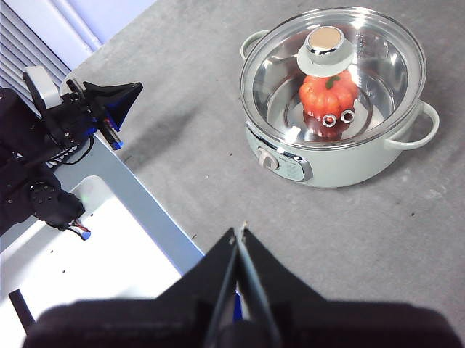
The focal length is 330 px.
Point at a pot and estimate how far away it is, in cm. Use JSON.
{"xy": [349, 156], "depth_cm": 40.8}
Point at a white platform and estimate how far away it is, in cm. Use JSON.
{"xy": [94, 246], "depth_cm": 56.7}
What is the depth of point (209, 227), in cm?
53.5
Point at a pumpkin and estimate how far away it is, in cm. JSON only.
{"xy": [328, 93], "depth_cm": 46.7}
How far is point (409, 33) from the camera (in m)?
0.43
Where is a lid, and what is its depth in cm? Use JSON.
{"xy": [334, 72], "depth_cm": 40.5}
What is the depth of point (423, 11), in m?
0.62
